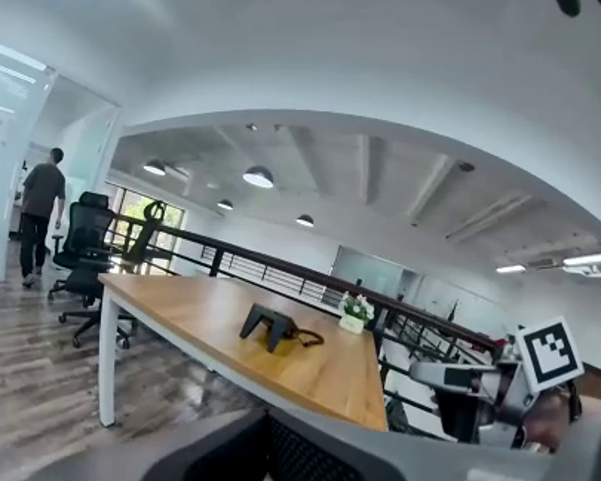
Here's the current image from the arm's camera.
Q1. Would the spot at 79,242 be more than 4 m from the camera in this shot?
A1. nope

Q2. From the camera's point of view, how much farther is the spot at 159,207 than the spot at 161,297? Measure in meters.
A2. ~0.99 m

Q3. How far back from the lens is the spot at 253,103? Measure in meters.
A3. ~1.90 m

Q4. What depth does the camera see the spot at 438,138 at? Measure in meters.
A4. ~1.50 m

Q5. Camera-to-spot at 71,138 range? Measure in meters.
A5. ~1.97 m

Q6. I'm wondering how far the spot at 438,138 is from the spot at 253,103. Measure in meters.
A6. ~1.48 m

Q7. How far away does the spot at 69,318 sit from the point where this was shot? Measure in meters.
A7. ~1.20 m

